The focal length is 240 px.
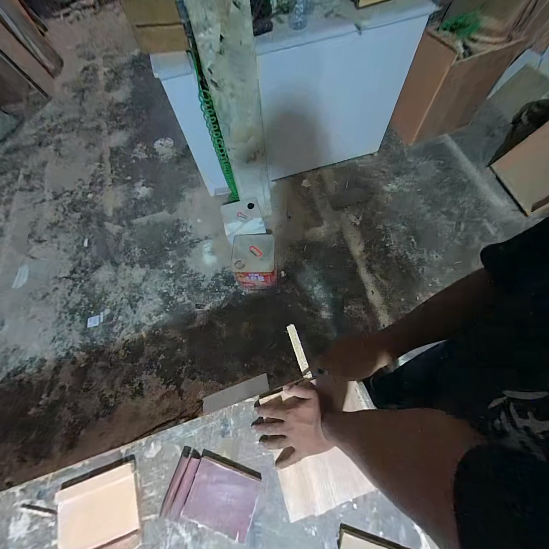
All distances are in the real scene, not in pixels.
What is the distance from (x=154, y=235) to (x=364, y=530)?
1.79 metres

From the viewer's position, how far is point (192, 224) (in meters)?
1.73

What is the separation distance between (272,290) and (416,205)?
117.0cm

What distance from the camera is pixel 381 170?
1.81 metres

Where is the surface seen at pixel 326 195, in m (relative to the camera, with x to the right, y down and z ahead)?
(0.379, -0.570, 1.767)

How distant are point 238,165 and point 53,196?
1610 millimetres

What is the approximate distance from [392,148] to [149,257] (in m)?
2.04

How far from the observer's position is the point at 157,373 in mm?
1341

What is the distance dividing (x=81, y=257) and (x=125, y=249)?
321mm

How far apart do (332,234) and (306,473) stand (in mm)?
1339

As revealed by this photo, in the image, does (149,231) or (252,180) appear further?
(149,231)

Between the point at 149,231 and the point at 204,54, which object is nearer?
the point at 204,54

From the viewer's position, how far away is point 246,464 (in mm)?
496

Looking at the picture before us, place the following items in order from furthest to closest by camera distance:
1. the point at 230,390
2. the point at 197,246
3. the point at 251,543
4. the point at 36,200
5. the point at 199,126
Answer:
the point at 36,200, the point at 197,246, the point at 199,126, the point at 230,390, the point at 251,543

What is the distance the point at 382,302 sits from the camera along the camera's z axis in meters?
1.42

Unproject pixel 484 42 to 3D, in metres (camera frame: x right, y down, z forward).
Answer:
(1.192, -1.317, 1.379)

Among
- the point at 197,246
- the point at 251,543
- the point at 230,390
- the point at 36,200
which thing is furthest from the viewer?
the point at 36,200

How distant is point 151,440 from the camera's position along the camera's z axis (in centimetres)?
51.6

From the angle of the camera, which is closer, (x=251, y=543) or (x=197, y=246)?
(x=251, y=543)

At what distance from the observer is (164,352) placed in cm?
138.7

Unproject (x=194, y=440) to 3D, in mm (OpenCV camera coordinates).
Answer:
(-169, 352, 515)

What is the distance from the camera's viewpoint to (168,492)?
0.47 metres

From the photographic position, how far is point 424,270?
1492mm
